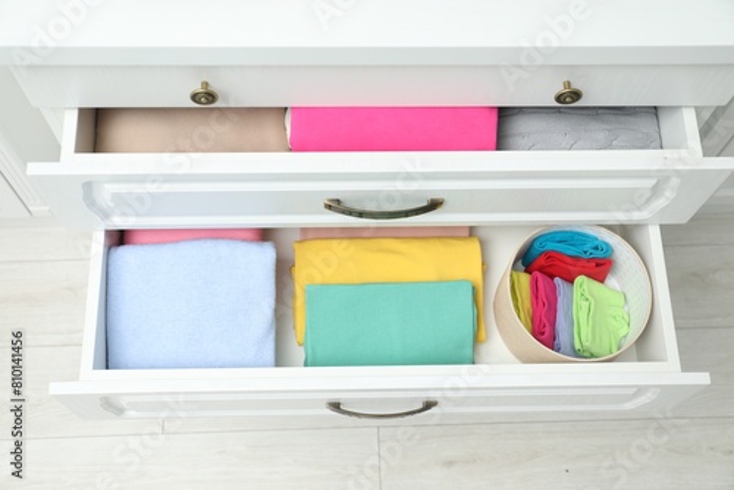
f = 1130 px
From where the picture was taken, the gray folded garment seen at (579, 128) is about 153.9 cm away.
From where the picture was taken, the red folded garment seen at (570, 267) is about 166.6 cm away.
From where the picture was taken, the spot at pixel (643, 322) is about 161.3 cm away.
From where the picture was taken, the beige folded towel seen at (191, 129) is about 154.8 cm away.
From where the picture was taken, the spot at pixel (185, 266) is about 161.4 cm away.
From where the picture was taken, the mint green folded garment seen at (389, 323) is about 162.4 cm away.
